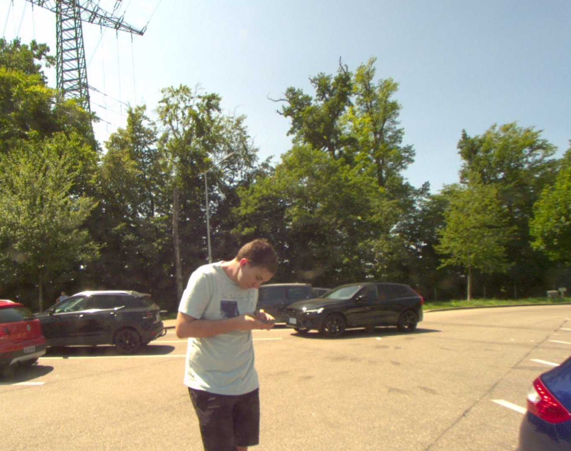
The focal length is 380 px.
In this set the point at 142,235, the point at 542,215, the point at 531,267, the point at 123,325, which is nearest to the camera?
the point at 123,325

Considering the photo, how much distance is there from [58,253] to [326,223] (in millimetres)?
19117

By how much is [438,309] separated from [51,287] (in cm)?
2196

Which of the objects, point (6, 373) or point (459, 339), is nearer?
point (6, 373)

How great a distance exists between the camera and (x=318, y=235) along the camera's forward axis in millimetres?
30894

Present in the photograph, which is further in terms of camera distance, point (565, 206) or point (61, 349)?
point (565, 206)

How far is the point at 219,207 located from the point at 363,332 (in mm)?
18660

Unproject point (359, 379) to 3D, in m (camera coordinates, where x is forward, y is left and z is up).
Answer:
(6.87, -1.28, -2.75)

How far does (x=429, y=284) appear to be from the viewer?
122ft

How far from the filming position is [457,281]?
41129 millimetres

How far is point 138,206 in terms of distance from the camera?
26.0m

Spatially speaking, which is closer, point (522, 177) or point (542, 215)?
point (542, 215)

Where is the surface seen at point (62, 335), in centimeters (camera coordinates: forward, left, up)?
(830, 547, -263)

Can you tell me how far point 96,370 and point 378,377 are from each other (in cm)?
572

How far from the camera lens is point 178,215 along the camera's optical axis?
25278 millimetres

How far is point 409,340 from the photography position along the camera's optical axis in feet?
39.3

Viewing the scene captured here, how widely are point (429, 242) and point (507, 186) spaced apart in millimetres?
12226

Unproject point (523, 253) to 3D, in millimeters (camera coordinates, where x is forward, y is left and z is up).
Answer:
(43886, -22867, -3282)

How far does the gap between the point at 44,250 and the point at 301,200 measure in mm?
21612

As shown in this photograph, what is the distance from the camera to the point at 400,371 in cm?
763

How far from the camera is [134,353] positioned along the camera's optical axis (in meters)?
8.52

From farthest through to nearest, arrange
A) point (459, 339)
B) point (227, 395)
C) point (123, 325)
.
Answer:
point (459, 339), point (123, 325), point (227, 395)

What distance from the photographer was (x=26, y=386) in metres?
5.88
